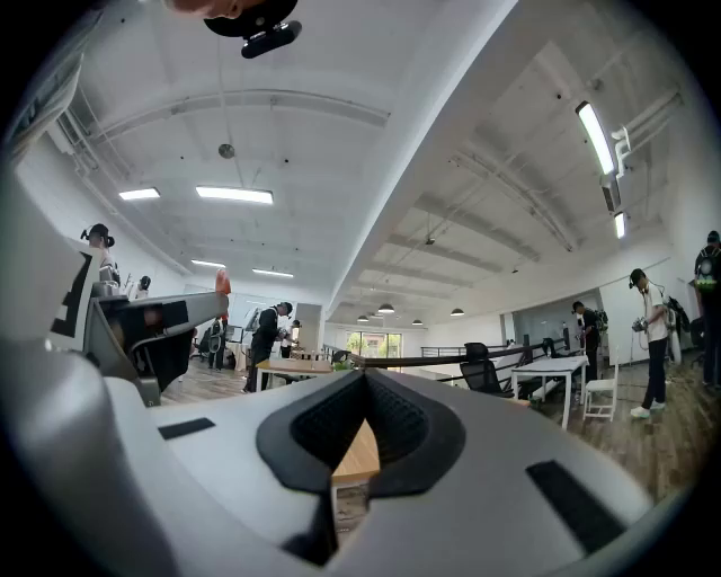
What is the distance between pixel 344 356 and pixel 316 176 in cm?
269.0

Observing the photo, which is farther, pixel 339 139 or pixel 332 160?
pixel 332 160

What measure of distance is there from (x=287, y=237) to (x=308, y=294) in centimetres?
202.8

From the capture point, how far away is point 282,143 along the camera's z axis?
72.93 inches

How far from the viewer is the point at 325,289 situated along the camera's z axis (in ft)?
18.33

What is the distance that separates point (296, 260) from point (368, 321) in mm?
3518

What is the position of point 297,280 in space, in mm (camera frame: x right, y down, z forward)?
(-2217, -228, 5379)

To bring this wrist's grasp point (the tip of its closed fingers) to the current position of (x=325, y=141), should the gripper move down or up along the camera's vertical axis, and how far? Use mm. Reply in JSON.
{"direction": "up", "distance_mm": 2031}

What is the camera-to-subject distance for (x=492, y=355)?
1.73m

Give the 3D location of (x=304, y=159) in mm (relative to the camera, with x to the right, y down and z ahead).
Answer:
(-909, -1912, 2127)

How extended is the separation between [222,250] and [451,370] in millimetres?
10128

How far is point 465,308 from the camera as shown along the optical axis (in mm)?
6369

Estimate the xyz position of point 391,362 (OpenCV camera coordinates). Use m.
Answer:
(0.221, 0.642, 1.372)

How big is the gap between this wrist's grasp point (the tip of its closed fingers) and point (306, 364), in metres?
2.45

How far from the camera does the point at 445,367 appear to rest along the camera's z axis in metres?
6.83

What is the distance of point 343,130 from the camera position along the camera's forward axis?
1719mm

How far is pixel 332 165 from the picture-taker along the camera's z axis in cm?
224.0

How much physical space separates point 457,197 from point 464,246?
1.86m

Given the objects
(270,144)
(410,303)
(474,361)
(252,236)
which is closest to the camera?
(474,361)

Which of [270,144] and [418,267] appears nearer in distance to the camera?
[270,144]

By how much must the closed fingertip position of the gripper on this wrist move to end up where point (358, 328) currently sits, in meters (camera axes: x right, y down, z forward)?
(-0.241, 1.510, 6.185)

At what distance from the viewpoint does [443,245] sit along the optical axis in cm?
418.2

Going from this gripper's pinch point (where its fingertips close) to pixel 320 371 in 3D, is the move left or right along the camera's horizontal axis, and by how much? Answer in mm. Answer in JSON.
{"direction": "left", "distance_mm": 521}

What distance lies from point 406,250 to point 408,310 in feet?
11.95

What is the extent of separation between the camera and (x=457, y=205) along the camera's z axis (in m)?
2.77

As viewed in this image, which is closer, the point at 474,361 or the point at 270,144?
the point at 474,361

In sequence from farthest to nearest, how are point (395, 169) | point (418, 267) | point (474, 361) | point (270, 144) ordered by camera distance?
1. point (418, 267)
2. point (270, 144)
3. point (474, 361)
4. point (395, 169)
